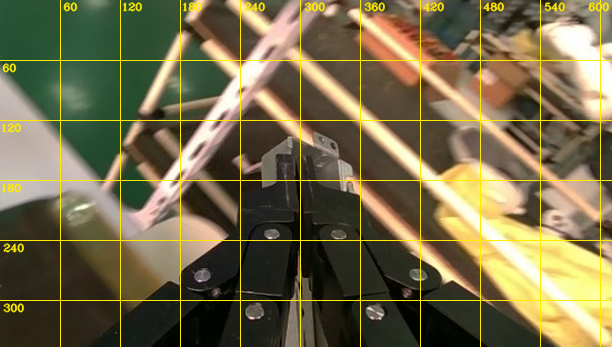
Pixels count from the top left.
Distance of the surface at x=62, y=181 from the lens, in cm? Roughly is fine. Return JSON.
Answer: {"value_cm": 59}
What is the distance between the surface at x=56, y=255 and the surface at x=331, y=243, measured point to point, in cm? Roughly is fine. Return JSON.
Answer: {"value_cm": 34}
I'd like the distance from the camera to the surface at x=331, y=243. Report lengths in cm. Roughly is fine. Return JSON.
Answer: {"value_cm": 12}
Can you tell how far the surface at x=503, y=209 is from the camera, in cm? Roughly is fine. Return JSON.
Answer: {"value_cm": 107}
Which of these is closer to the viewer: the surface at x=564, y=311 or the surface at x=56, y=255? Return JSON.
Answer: {"value": "surface at x=56, y=255"}
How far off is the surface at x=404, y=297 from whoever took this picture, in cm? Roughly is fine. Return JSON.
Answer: {"value_cm": 11}
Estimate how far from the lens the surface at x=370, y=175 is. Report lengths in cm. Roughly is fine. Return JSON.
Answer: {"value_cm": 94}
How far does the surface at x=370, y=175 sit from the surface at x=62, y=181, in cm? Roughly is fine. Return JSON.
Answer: {"value_cm": 55}
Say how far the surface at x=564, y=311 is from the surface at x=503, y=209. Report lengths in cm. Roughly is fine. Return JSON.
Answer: {"value_cm": 26}
